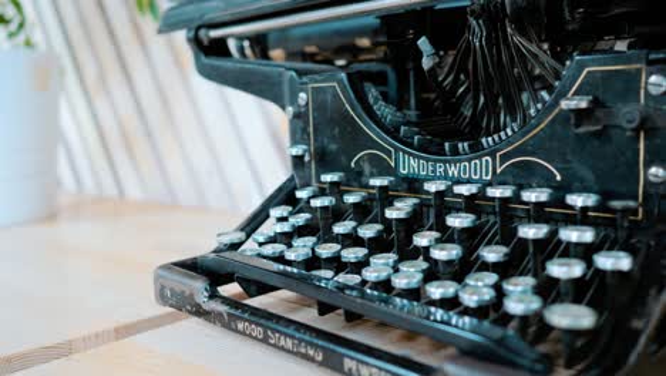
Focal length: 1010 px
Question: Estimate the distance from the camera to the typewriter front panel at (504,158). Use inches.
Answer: 24.5

